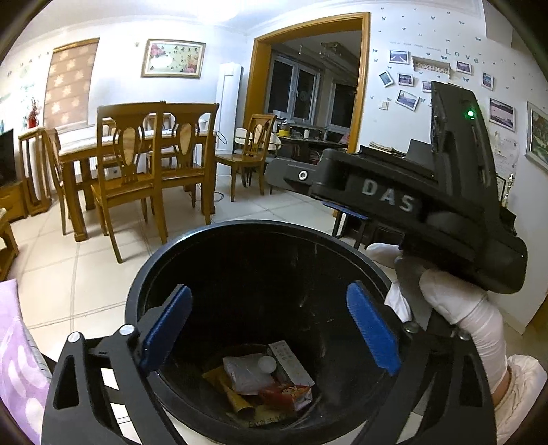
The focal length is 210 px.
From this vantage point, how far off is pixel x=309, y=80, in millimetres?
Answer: 3831
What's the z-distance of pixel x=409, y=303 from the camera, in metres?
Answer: 0.101
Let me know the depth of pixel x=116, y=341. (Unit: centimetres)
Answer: 5.9
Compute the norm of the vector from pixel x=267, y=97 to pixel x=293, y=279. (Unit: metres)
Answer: 4.087
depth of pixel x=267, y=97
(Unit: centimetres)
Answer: 347.0
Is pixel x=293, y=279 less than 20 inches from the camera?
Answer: yes
